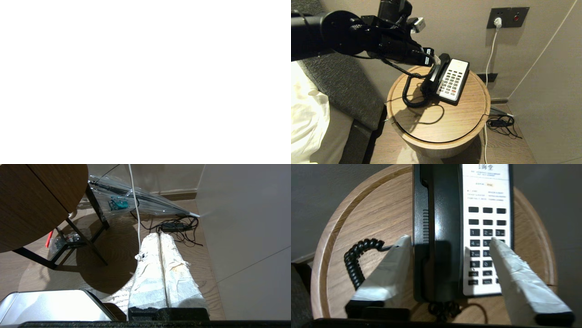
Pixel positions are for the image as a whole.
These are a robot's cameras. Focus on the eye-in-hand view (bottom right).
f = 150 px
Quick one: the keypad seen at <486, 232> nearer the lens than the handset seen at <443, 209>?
No.

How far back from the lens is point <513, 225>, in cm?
Approx. 23.4 cm.

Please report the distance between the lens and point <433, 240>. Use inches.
Approx. 7.1 in.

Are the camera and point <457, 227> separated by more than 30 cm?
No.

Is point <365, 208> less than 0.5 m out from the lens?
Yes.

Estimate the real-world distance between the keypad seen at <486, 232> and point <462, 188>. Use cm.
Approx. 7.3 cm.

